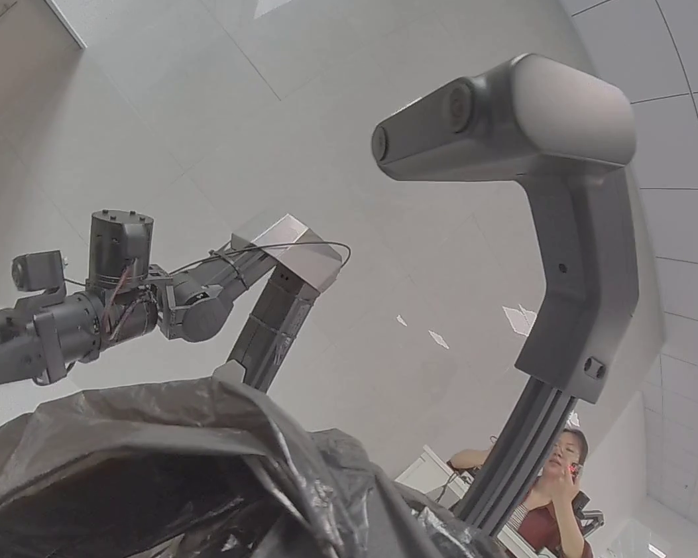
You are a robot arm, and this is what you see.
<question>Tell me the distance from the viewpoint to the surface at (598, 460).</question>
<answer>The surface at (598, 460) has a depth from the camera of 235.5 centimetres.</answer>
<question>Tell me the distance from the viewpoint to the surface at (346, 140).</question>
<answer>The surface at (346, 140) has a depth from the camera of 117.8 centimetres.</answer>
<question>Tell me the distance from the viewpoint to the surface at (223, 211).</question>
<answer>The surface at (223, 211) has a depth from the camera of 107.5 centimetres.</answer>
<question>Tell me the distance from the viewpoint to the surface at (158, 354).</question>
<answer>The surface at (158, 354) has a depth from the camera of 106.1 centimetres.</answer>
<question>Tell me the distance from the viewpoint to the surface at (332, 115).</question>
<answer>The surface at (332, 115) has a depth from the camera of 114.6 centimetres.</answer>
